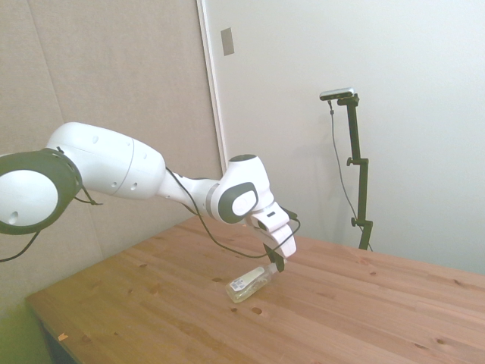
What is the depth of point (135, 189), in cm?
50.5
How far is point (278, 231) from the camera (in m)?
0.703
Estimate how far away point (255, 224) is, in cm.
73.7
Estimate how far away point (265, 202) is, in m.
0.723
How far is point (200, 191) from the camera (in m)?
0.702
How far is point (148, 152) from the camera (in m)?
0.515
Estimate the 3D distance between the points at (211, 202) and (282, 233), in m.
0.185
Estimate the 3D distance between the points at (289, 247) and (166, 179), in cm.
32.6
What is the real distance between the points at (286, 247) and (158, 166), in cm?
35.8
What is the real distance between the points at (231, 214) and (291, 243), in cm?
17.0
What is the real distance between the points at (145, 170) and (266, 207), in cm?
32.4
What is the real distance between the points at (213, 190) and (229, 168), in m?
0.066
